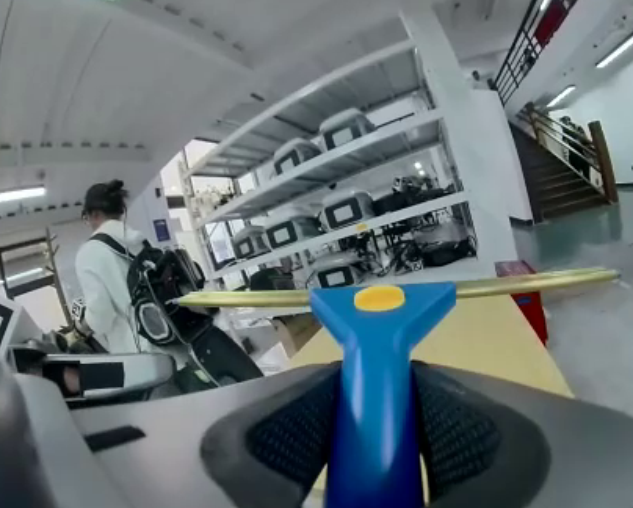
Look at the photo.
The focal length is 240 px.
From the spot at (577, 206), how far is the spot at (563, 391)? Measure in meters. Format: JSON
Answer:
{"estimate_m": 4.0}
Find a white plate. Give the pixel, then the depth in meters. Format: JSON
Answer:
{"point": null, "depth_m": null}
Please estimate how far the spot at (199, 272) lies from the spot at (376, 97). Measure in meters. Format: JSON
Answer:
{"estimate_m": 4.8}
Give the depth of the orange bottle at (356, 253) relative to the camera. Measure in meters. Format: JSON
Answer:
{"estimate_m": null}
